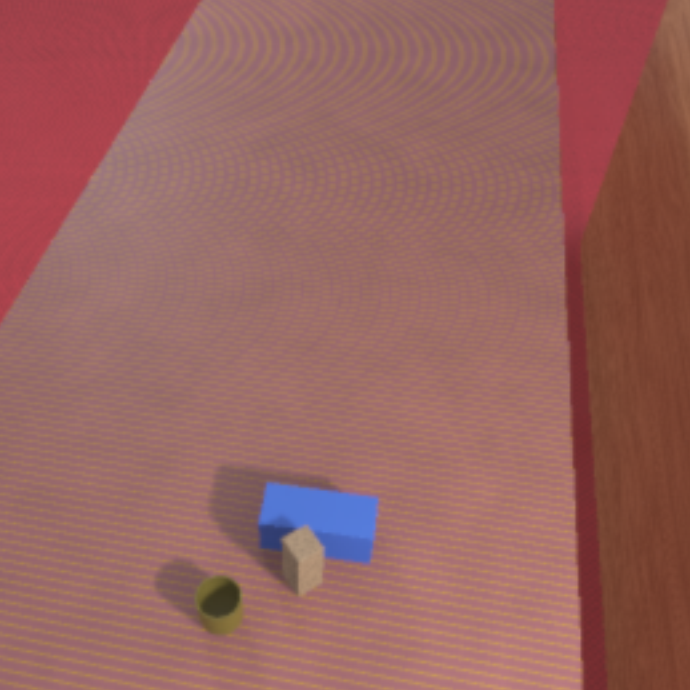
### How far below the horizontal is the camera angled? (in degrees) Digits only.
47

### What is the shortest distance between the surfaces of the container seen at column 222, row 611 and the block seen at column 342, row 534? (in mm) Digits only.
47

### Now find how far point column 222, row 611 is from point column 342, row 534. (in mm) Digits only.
113

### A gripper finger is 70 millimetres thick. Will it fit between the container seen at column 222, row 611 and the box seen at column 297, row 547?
No

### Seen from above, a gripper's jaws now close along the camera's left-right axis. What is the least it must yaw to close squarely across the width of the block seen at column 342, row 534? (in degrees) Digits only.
87

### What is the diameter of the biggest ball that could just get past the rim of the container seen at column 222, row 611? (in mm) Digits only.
33

